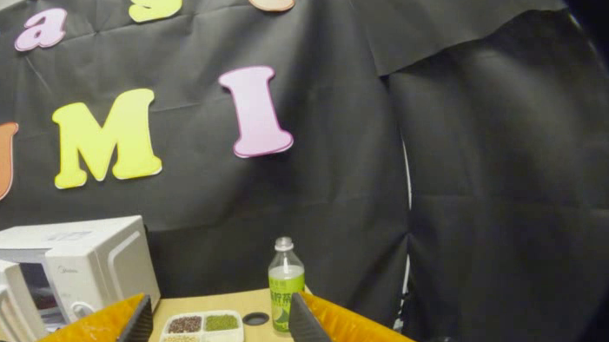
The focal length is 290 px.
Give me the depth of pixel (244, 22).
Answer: 0.771 meters
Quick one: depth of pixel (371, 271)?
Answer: 0.801 meters
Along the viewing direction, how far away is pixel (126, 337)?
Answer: 0.077 meters
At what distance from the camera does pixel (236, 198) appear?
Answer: 0.709 meters
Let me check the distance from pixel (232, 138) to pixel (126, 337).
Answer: 0.680 meters
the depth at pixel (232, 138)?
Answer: 0.721 meters
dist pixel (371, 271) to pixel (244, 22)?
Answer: 0.959 meters
